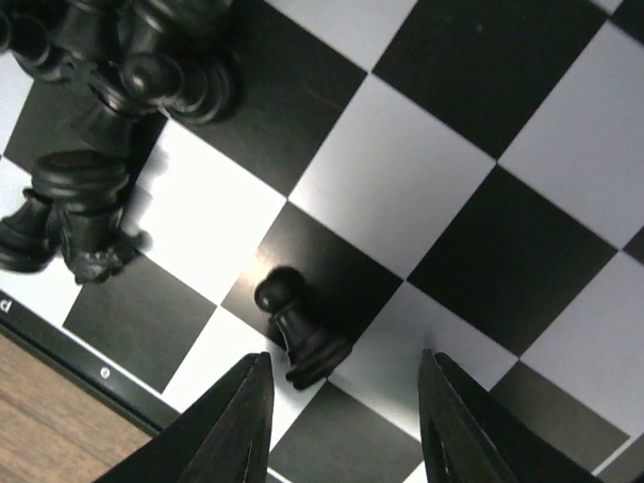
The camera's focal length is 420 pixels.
### The black pawn seen at (27,251) — how far ahead of the fingertips along the approach axis? Tell me briefly.
0.008 m more.

### how far should the hand go to the side and up or down to be in front of the black pawn seen at (27,251)
Tell me briefly.
Correction is 0.071 m left and 0.028 m up.

